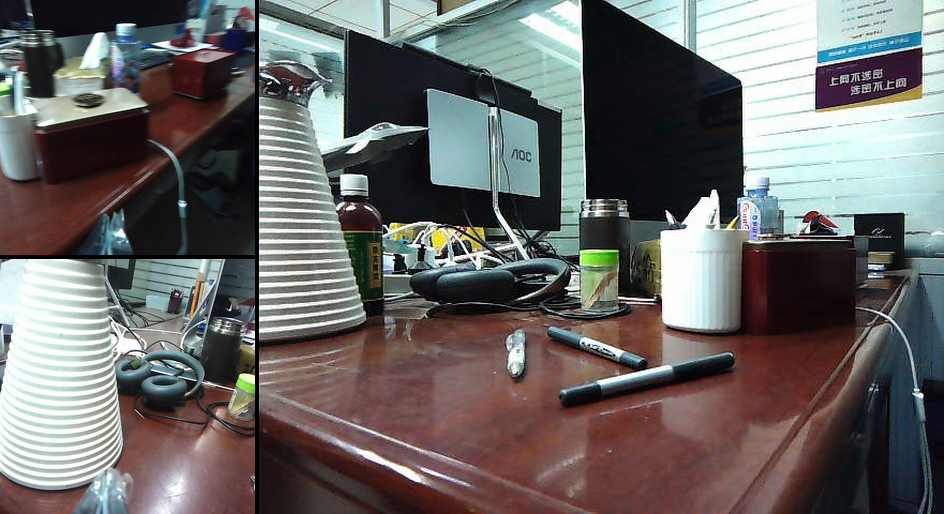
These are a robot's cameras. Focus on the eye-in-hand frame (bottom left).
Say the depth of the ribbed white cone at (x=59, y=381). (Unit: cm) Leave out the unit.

23.7

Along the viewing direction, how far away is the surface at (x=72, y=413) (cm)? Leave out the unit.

24.9

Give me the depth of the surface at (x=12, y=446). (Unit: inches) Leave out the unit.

10.2

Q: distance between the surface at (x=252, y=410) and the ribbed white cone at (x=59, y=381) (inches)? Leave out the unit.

15.0

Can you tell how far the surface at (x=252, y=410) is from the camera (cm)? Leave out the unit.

46.2

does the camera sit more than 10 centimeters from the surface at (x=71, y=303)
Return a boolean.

True

